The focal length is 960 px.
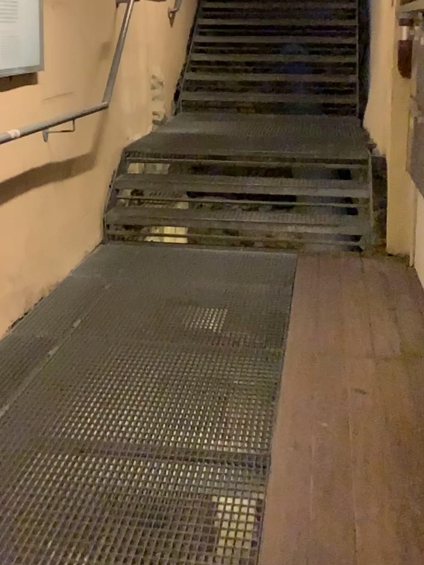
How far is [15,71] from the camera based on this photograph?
4131 mm

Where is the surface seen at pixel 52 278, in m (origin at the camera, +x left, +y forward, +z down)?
(0.82, 4.90, -0.02)

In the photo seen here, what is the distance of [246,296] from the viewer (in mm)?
4726

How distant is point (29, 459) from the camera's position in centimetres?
300

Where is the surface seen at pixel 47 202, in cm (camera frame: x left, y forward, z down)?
(82, 474, -40)

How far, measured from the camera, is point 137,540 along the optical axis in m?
2.58

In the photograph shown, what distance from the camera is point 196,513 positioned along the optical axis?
272cm

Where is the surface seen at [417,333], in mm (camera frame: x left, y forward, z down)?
(-904, 4310, 217)

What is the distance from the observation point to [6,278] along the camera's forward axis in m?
4.27

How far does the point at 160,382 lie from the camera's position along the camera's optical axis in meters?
3.66

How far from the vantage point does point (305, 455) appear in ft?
10.1

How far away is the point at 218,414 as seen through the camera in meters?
3.39
